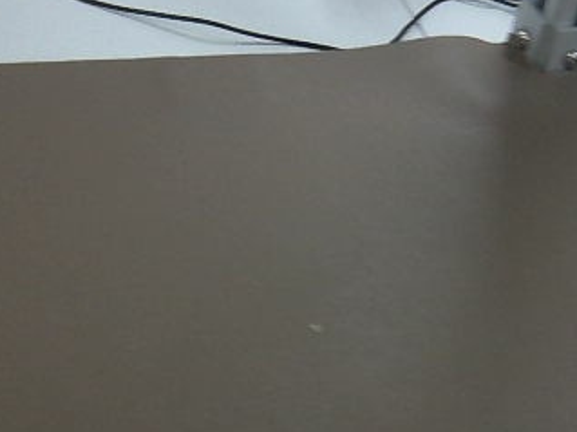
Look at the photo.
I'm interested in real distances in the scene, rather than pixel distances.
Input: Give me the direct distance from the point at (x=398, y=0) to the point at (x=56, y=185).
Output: I'd say 409 mm.
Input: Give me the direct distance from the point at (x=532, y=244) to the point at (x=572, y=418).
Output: I'd say 76 mm.
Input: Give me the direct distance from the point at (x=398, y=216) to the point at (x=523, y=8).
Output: I'd say 139 mm.
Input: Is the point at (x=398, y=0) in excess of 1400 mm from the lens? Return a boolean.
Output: false
